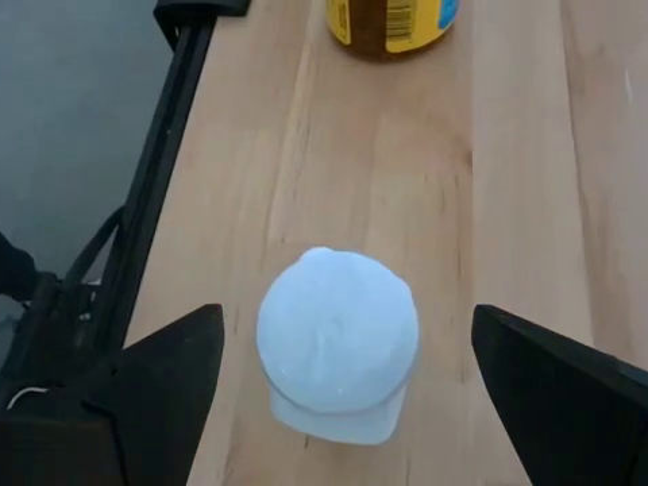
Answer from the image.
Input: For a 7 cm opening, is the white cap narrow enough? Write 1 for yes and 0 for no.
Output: 1
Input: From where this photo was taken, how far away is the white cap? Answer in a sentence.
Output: The distance between the lens and the white cap is 10.5 cm.
